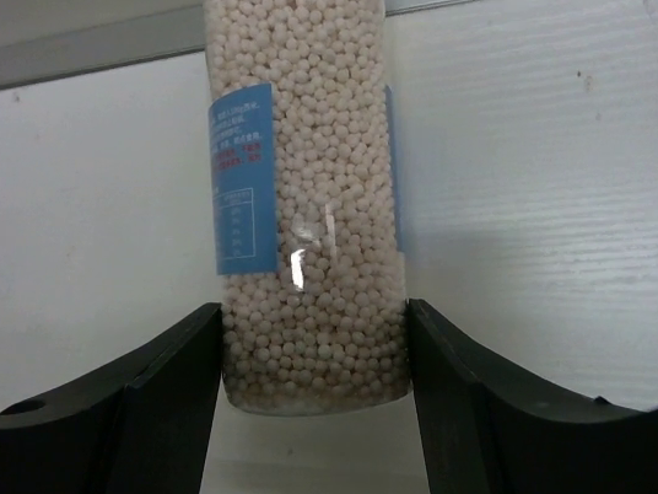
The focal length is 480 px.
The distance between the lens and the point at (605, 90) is 16 centimeters.
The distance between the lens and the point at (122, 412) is 7 centimeters.
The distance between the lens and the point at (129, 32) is 22 centimeters.
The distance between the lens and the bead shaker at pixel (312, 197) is 13 centimeters.
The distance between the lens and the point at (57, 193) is 22 centimeters.
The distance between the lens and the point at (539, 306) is 16 centimeters.
